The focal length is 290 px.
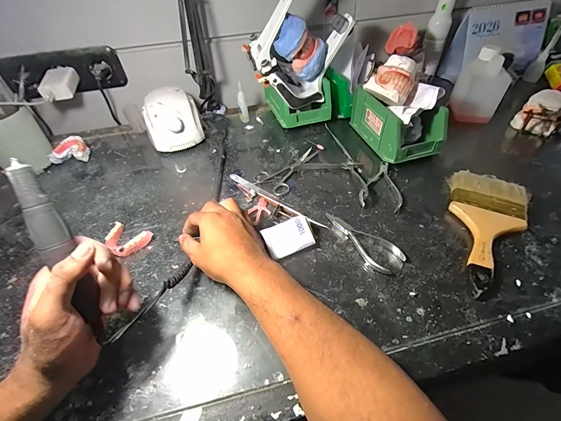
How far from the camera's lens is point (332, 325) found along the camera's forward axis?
0.27 m

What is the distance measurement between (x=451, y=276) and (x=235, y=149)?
16.95 inches

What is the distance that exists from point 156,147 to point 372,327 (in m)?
0.49

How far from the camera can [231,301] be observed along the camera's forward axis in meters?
0.35

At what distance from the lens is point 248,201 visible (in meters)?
0.47

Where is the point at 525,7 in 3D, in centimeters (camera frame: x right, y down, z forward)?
(57.1, -47.2, 66.7)

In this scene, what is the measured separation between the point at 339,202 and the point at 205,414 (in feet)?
1.08

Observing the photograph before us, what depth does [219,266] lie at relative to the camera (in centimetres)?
32.4

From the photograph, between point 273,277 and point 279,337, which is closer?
point 279,337

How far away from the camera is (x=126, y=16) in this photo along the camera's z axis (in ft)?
2.41

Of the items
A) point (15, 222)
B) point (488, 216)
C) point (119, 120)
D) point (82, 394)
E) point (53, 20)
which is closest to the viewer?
point (82, 394)

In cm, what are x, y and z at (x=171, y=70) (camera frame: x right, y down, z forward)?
(-26.0, -33.2, 68.0)

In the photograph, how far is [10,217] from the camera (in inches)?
19.07

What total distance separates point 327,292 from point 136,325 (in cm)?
23.1

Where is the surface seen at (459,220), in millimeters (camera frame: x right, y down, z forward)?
(269, 15, 429)

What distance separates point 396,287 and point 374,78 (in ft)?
1.20

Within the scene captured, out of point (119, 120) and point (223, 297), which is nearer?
point (223, 297)

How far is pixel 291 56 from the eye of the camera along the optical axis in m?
0.53

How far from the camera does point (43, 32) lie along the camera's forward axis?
532mm

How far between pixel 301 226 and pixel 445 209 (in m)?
0.23

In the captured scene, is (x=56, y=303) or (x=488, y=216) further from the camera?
(x=488, y=216)

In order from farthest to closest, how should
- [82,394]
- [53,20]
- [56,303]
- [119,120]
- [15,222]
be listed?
[119,120] → [53,20] → [15,222] → [82,394] → [56,303]

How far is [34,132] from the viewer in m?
0.53
